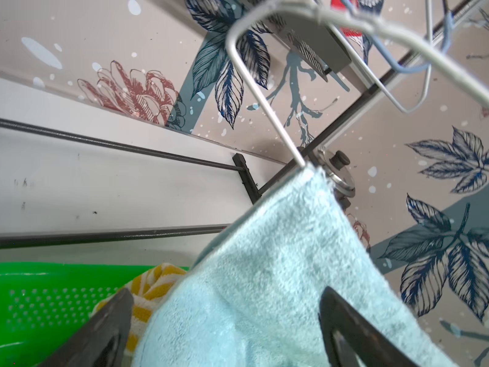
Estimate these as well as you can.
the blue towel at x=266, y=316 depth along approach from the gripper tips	0.021 meters.
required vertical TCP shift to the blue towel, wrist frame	Down 0.049 meters.
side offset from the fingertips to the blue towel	Right 0.027 meters.
